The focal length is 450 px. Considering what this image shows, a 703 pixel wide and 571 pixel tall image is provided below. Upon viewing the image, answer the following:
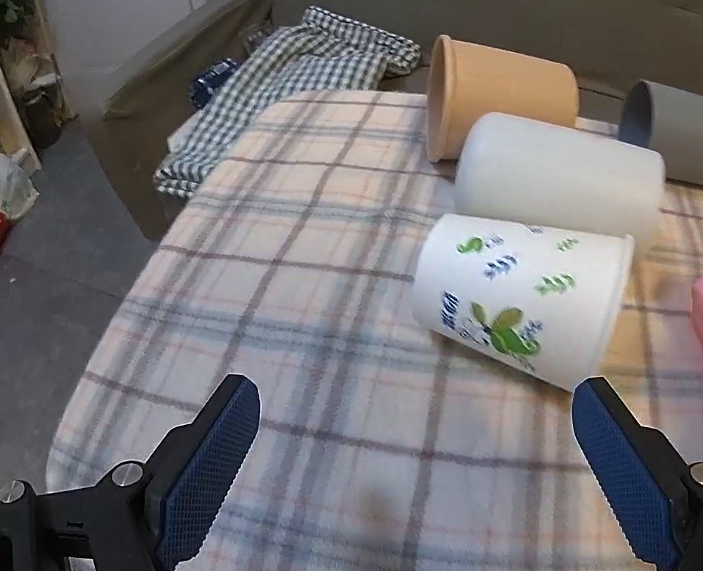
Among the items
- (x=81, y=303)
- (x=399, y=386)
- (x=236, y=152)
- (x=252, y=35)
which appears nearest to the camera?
(x=399, y=386)

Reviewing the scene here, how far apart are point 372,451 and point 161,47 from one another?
81.8 centimetres

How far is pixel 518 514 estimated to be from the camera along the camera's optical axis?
0.500 ft

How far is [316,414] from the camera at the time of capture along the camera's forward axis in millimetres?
191

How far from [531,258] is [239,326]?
143 mm

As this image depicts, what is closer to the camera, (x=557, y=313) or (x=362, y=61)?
(x=557, y=313)

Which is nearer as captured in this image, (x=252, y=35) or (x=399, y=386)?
(x=399, y=386)

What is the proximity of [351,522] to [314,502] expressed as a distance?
0.66 inches

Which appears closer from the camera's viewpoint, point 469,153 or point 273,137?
point 469,153

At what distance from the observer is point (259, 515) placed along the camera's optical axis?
0.533 feet

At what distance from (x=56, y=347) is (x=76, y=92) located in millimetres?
1205

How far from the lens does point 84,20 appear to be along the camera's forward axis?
1217 mm

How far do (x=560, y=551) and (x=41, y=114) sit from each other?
1999 mm

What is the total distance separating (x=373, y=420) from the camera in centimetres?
18.6

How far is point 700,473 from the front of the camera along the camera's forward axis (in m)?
0.06

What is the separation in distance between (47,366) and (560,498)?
40.93 inches

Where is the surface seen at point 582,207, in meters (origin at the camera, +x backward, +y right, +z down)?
(-0.188, 0.106, -0.036)

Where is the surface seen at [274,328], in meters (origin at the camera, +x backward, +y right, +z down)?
(-0.221, -0.038, 0.021)

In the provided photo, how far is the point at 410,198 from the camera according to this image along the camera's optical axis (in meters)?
0.28

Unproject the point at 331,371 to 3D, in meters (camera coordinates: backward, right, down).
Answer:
(-0.204, -0.009, 0.039)

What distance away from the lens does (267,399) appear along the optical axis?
0.20m

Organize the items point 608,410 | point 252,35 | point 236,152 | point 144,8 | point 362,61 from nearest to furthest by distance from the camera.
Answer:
point 608,410 → point 236,152 → point 362,61 → point 252,35 → point 144,8

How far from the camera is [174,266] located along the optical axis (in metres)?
0.25
